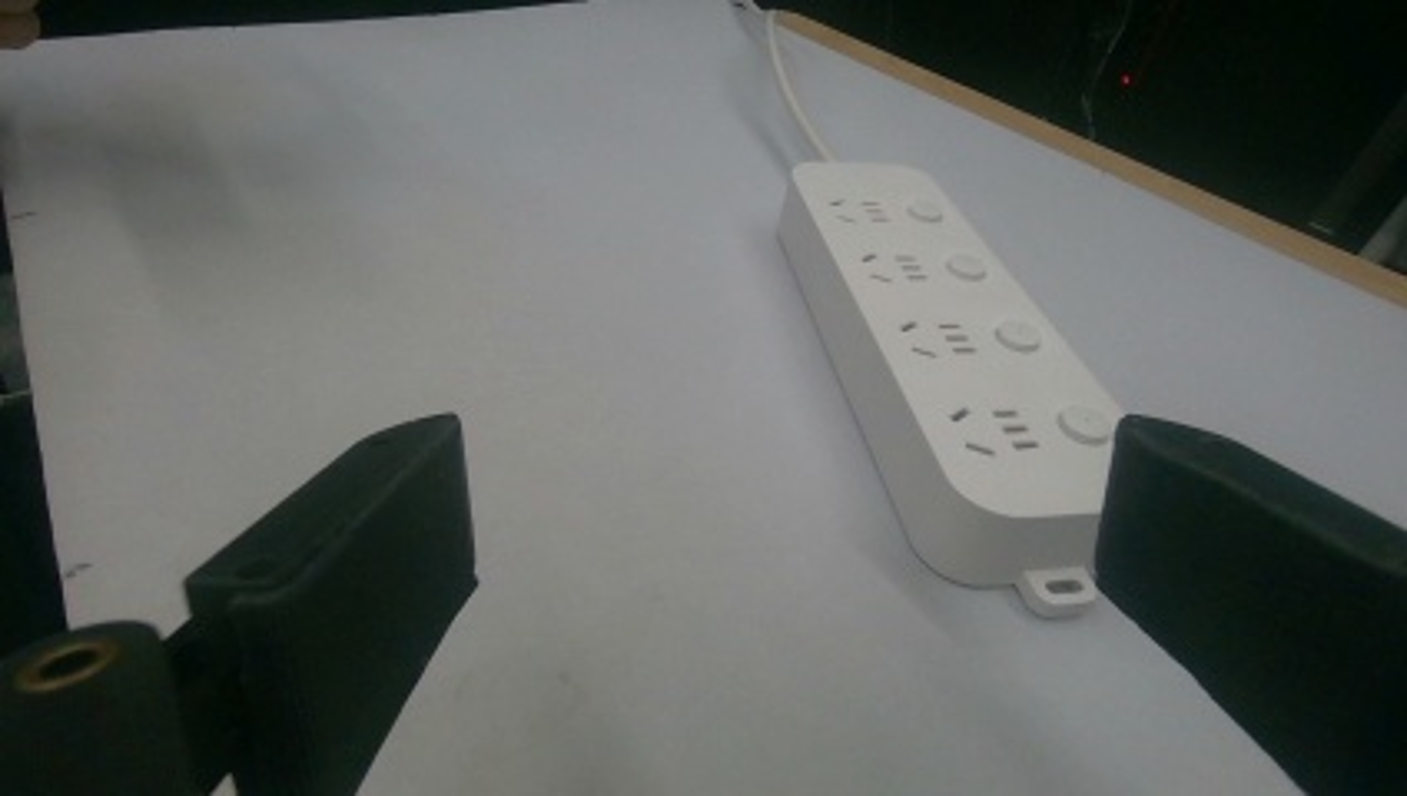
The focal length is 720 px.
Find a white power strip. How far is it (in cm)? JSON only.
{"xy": [990, 412], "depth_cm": 20.7}
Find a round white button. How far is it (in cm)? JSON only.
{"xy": [924, 210], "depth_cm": 29.7}
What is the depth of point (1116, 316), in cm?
31.3
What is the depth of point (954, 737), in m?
0.169
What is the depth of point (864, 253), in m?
0.267
